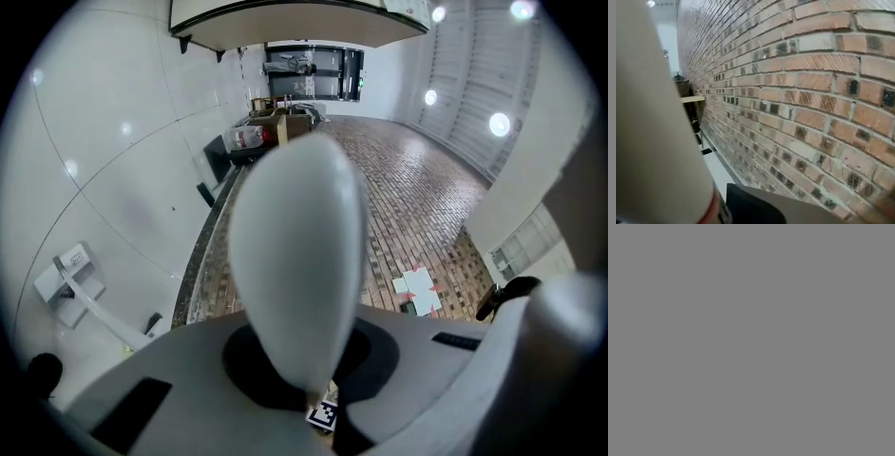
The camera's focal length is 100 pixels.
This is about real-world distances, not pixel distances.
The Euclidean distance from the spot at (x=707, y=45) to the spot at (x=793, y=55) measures 92.1 cm.
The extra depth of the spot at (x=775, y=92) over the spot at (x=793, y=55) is 8.1 cm.
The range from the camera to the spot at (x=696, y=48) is 120.5 cm.
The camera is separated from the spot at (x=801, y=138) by 36.8 cm.
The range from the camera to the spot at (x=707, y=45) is 89.5 cm.
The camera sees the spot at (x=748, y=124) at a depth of 59.4 cm.
